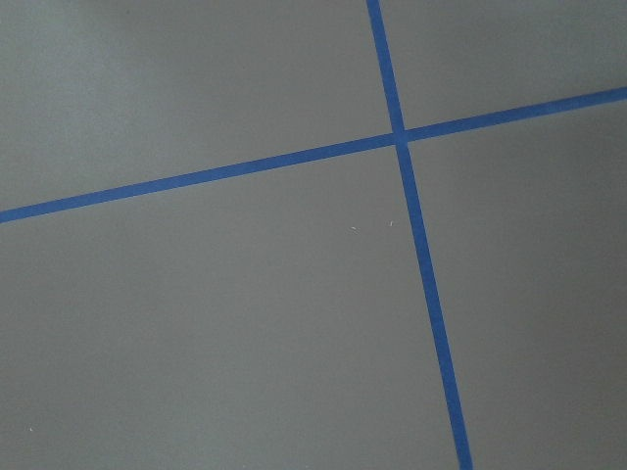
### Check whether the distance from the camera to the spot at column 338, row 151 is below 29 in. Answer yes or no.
Yes.

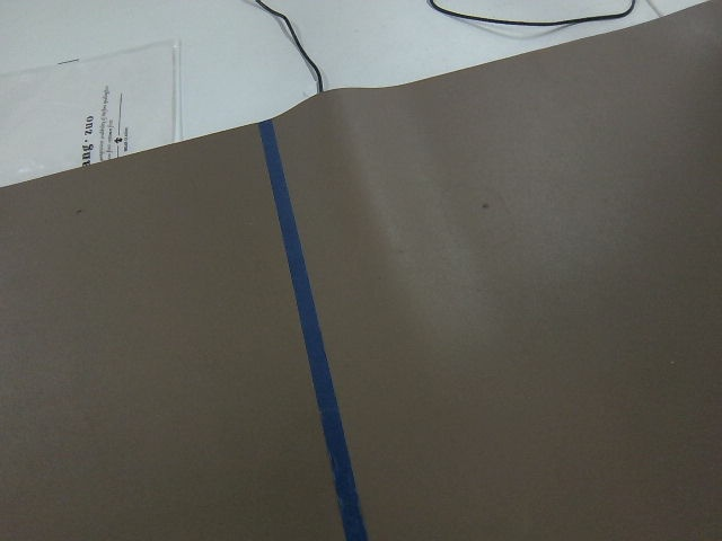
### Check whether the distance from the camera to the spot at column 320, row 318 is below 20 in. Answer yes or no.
Yes.

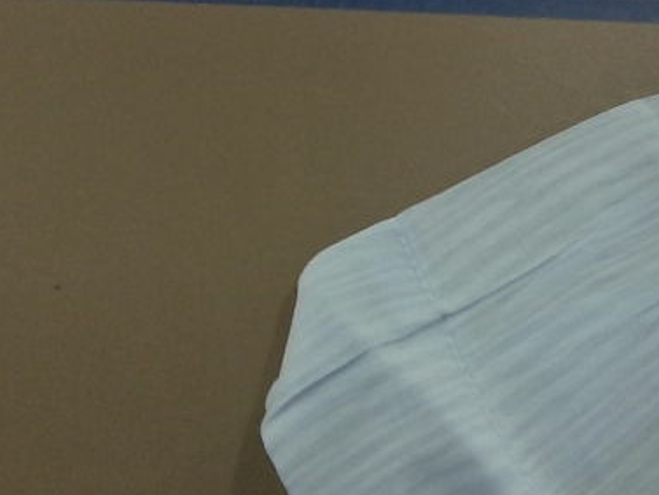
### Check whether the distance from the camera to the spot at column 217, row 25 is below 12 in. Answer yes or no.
Yes.

